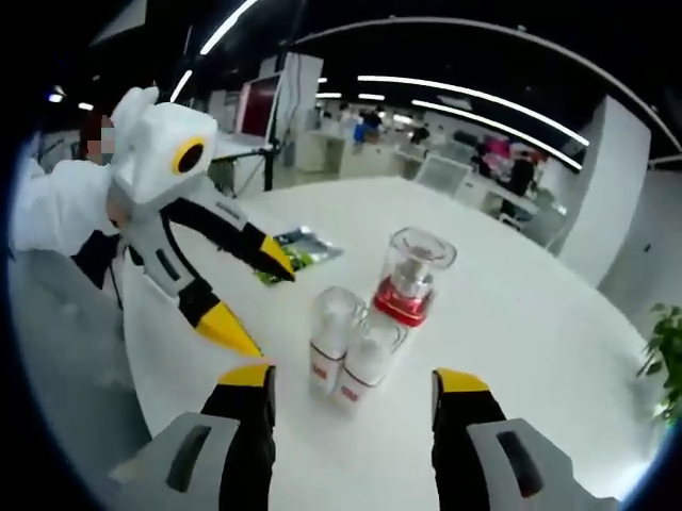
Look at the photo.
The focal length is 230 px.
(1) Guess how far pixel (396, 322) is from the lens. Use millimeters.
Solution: 137
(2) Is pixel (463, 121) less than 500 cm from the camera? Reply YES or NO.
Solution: YES
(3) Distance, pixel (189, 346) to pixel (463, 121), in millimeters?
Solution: 4798
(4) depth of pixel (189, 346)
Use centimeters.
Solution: 19.8
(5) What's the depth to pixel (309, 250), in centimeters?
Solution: 39.2
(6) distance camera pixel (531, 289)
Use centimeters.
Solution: 43.2
